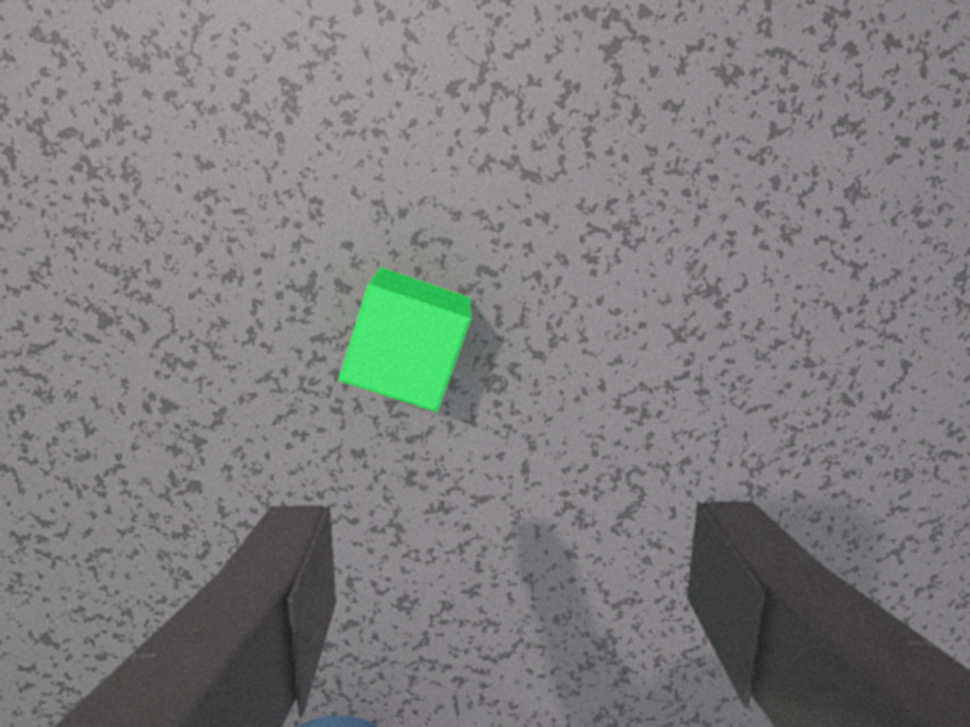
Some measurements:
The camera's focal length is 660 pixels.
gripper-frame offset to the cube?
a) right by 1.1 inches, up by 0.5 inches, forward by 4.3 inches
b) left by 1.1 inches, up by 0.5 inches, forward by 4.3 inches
b)
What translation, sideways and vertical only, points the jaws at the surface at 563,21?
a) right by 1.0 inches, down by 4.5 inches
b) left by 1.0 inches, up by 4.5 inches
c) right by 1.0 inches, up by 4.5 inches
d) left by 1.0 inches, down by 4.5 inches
c)
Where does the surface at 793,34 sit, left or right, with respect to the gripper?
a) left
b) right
b)
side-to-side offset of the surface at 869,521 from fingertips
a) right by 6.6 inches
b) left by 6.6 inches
a)
